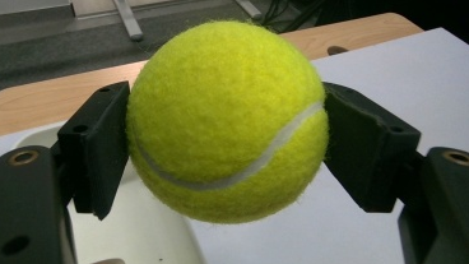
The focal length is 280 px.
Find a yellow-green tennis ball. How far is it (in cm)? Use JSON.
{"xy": [226, 116], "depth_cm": 6.1}
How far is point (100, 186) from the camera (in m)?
0.077
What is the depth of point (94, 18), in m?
1.585
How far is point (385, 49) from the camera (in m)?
0.490
